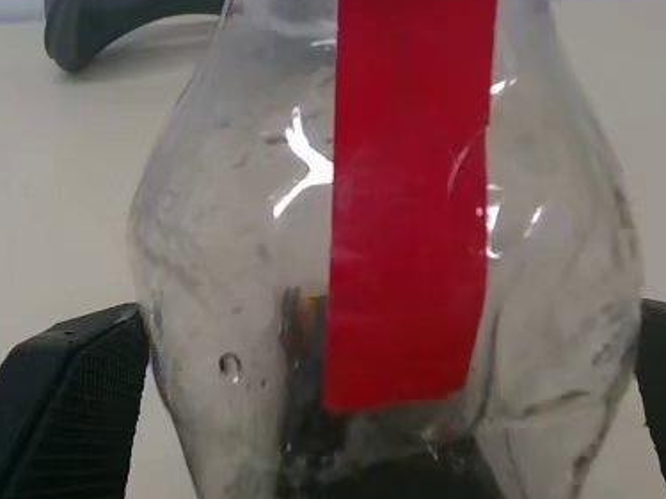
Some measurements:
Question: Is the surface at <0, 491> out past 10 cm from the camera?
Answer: No

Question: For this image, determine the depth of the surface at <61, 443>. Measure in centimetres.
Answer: Around 6.8 cm

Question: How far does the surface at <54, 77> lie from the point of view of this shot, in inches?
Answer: Around 15.9 in

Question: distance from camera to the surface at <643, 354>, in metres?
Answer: Around 0.091 m

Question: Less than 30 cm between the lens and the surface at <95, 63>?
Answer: No

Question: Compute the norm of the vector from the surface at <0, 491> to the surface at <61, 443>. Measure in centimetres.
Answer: Around 1.0 cm

